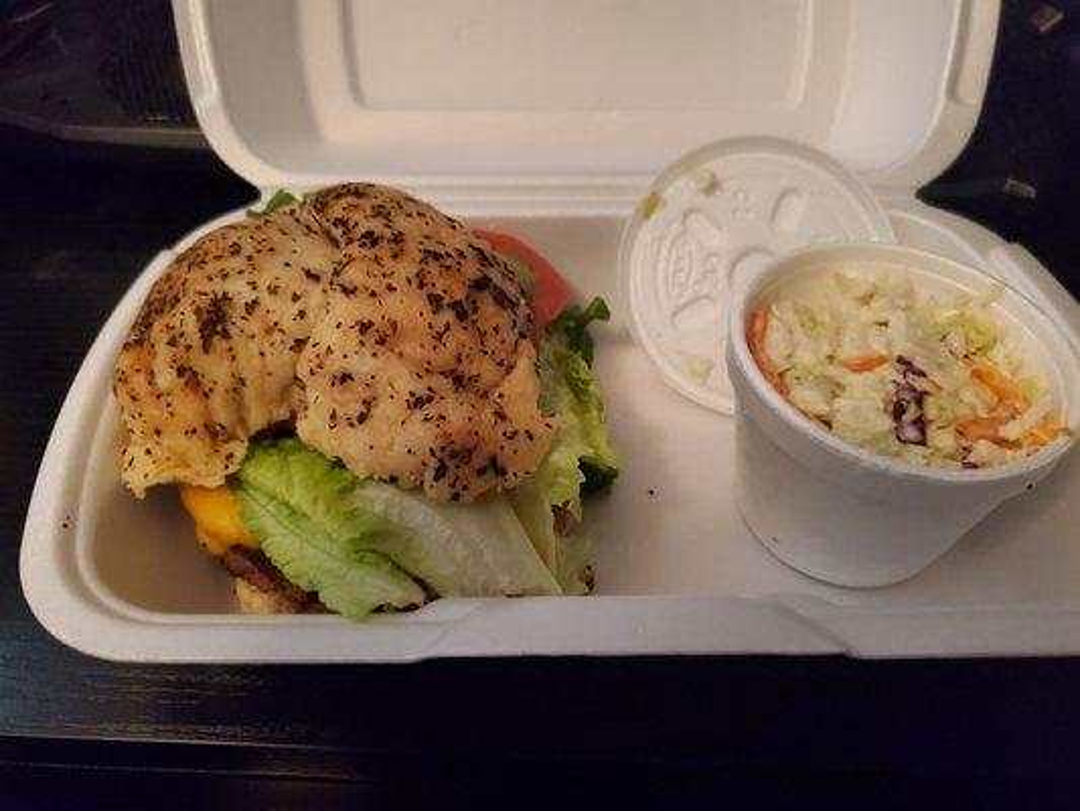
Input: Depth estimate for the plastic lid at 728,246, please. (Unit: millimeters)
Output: 340 mm
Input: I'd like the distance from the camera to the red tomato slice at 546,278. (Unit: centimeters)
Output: 33.6 cm
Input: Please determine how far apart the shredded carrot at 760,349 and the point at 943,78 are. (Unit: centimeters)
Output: 12.6 cm
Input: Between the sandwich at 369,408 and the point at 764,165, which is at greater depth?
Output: The point at 764,165
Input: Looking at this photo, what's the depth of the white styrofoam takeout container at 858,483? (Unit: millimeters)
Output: 258 mm
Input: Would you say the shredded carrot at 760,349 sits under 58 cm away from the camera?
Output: Yes
